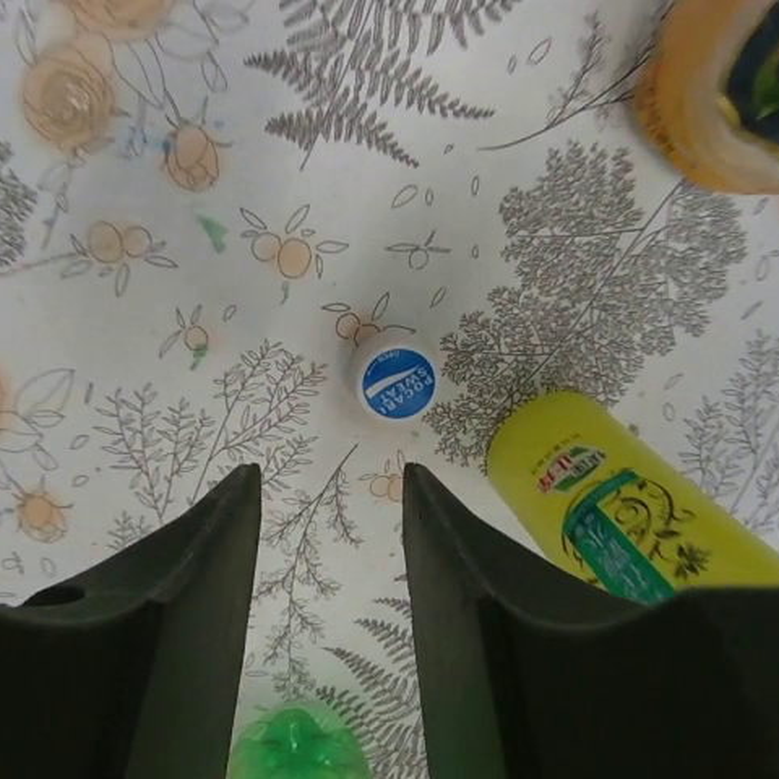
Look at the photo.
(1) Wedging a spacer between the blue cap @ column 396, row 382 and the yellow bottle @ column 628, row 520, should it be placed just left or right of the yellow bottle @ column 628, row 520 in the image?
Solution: Left.
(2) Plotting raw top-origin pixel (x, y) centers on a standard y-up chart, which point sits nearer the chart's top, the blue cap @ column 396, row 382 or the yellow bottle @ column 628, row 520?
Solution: The yellow bottle.
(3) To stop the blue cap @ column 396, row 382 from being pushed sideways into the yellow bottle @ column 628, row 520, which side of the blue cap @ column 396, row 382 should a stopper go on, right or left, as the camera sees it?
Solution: Right.
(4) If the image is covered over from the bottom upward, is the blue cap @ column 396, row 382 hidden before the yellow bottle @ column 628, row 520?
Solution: No.
